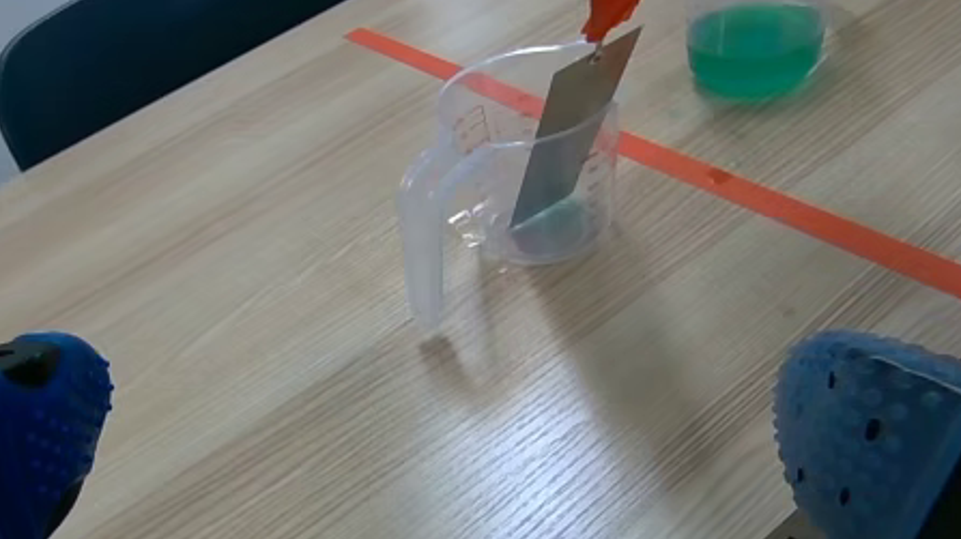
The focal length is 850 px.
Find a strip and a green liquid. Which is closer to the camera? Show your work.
Strip: at (944, 275), depth ~ 37.2 cm
Green liquid: at (749, 50), depth ~ 48.2 cm
Compare the depths: 37.2 < 48.2
Closer to the camera: strip
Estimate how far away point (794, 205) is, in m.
0.430
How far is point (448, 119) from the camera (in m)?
0.441
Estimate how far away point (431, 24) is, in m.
0.690
